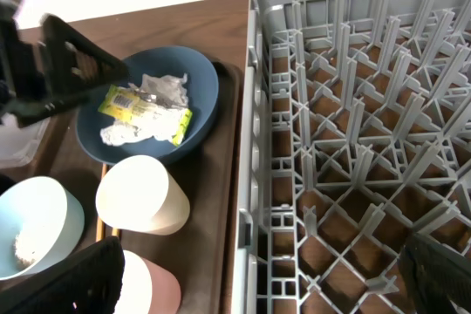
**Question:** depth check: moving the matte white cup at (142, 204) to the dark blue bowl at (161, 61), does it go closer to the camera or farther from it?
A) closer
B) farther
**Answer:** B

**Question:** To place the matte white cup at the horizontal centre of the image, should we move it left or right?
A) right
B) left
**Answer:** A

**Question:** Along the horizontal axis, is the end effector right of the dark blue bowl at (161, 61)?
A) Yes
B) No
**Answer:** A

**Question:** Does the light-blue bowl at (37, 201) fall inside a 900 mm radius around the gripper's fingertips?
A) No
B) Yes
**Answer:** B

